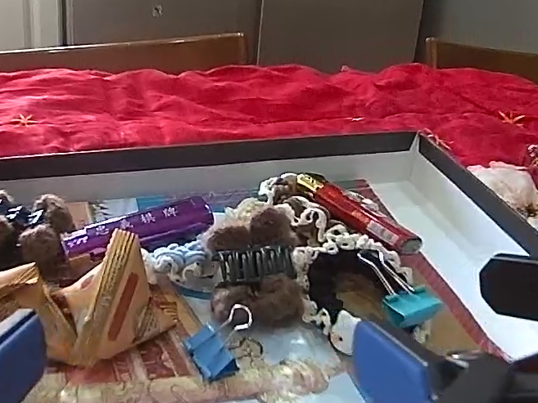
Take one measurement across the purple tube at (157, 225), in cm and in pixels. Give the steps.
Real size ≈ 7.9 cm
Edges: (65, 252), (210, 211)
Size in the image = √((210 − 65)² + (252 − 211)²) = 151 px
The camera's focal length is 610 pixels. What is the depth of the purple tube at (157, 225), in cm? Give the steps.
Depth = focal length × real size ÷ size in the image = 610 × 7.9 ÷ 151 = 31.9 cm
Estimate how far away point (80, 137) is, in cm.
45.7
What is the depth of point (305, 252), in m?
0.308
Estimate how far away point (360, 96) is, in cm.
57.2
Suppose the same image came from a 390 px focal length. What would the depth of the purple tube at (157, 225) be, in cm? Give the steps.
Depth = focal length × real size ÷ size in the image = 390 × 7.9 ÷ 151 = 20.4 cm
